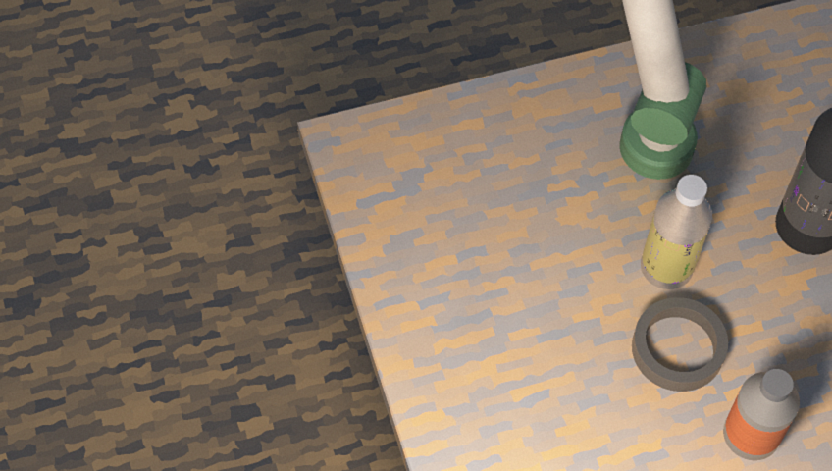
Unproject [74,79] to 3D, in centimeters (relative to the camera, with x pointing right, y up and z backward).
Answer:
(-55.3, 25.2, -271.4)

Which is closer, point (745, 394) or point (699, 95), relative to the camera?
point (745, 394)

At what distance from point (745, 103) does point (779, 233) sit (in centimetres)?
17.6

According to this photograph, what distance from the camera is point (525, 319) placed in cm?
181.5

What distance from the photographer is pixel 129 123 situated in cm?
267.6

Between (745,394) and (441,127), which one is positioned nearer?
(745,394)

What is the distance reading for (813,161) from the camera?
1.727 meters

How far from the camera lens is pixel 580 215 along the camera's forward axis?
1879 mm

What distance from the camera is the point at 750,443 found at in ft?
5.598

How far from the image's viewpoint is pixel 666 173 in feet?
6.195

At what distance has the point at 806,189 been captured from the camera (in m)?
1.767

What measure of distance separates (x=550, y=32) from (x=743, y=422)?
121.7 cm

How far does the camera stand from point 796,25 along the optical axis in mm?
2012

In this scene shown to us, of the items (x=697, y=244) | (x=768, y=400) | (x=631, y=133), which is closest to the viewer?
(x=768, y=400)

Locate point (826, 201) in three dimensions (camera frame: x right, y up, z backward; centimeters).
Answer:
(43.1, 3.6, -176.0)

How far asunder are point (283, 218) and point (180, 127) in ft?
0.779

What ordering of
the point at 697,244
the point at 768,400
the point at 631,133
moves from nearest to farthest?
1. the point at 768,400
2. the point at 697,244
3. the point at 631,133

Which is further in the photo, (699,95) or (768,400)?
(699,95)

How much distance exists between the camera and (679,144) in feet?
6.186

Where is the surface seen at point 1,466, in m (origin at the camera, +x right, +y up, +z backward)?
(-0.591, -0.330, -2.392)

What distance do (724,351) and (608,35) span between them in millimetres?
1100

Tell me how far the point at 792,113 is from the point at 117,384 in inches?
42.28

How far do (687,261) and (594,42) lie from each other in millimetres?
1046
